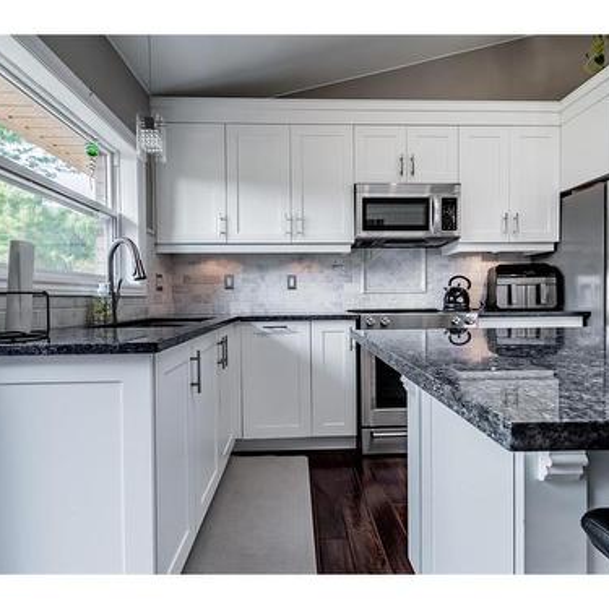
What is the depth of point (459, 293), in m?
3.672
